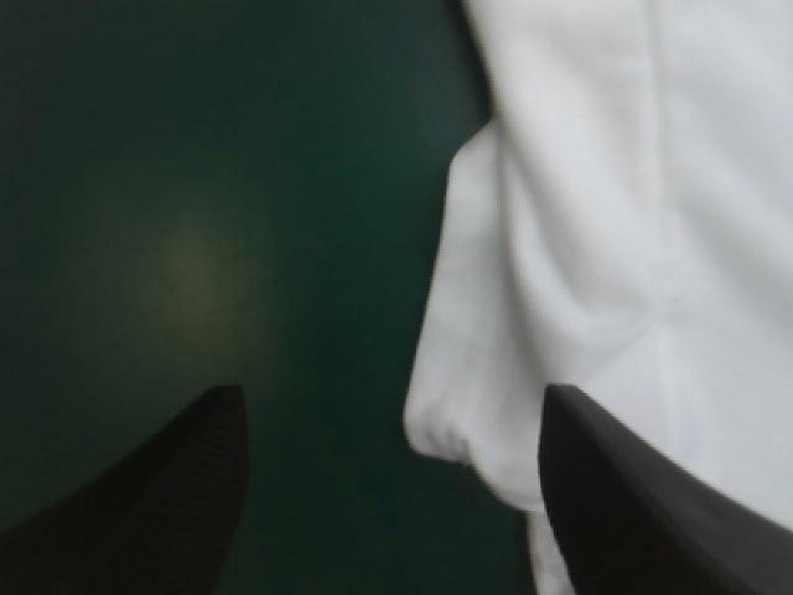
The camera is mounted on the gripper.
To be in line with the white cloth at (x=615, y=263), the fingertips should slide 2.5 inches to the right.
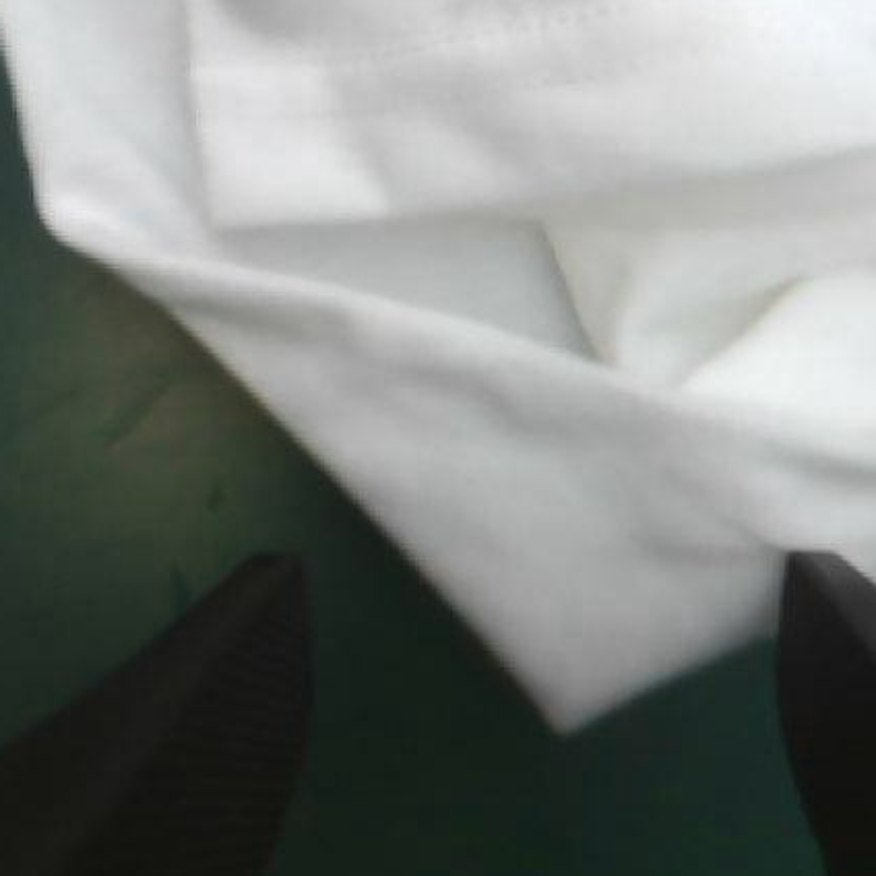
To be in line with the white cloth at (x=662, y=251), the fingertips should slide 0.5 inches to the right.
